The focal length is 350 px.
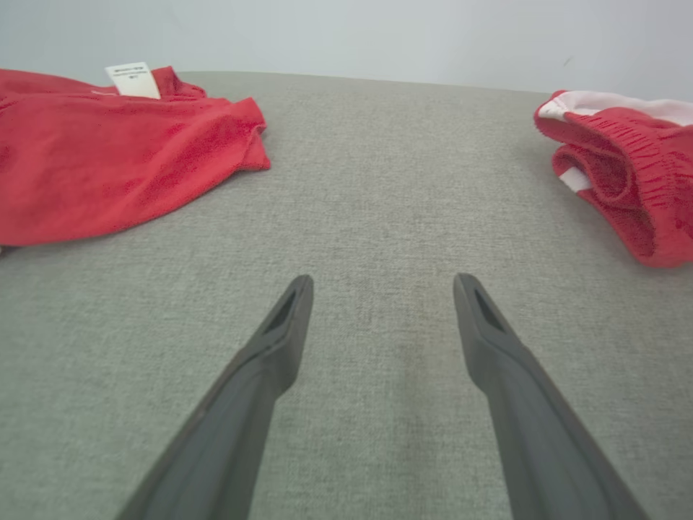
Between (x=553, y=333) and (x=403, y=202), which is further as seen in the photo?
(x=403, y=202)

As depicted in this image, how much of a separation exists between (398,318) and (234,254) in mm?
95

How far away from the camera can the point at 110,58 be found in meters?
0.568

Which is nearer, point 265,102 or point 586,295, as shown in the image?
point 586,295

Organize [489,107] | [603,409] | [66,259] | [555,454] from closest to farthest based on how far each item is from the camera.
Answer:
[555,454] → [603,409] → [66,259] → [489,107]

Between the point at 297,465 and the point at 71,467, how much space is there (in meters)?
0.088

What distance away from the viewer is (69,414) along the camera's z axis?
148 millimetres

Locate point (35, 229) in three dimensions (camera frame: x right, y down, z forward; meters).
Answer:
(-0.160, -0.016, 0.189)

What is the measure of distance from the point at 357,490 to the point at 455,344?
7.3 centimetres

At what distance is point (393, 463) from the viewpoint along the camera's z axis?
0.433 feet

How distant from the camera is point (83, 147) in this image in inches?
8.28

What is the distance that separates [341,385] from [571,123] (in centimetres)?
20.2

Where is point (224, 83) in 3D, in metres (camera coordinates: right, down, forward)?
(-0.128, -0.186, 0.384)

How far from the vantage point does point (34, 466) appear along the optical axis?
0.447 feet

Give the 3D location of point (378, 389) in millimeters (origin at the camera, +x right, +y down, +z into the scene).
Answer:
(14, 56, 148)

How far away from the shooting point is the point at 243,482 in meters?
0.066

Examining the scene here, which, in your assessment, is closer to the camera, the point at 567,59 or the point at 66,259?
the point at 66,259

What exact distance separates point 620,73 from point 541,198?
48.4 cm

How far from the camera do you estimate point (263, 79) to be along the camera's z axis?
1.262 ft

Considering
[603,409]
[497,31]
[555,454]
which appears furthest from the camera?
[497,31]

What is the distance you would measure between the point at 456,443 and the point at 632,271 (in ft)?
0.459

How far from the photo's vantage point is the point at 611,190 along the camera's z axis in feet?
0.645

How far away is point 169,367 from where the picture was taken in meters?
0.158
